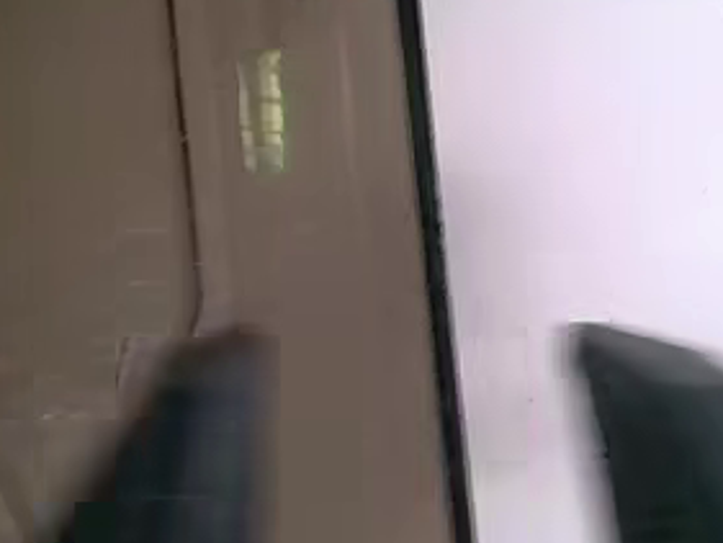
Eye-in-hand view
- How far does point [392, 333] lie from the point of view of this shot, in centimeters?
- 12.6 centimeters from the camera.
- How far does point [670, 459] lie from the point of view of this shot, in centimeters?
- 7.7 centimeters from the camera.
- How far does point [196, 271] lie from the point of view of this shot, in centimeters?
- 12.6 centimeters from the camera.
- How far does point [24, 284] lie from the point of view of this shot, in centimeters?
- 12.5 centimeters from the camera.
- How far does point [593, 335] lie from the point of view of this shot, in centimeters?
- 9.5 centimeters from the camera.
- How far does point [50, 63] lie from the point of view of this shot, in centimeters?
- 12.8 centimeters from the camera.
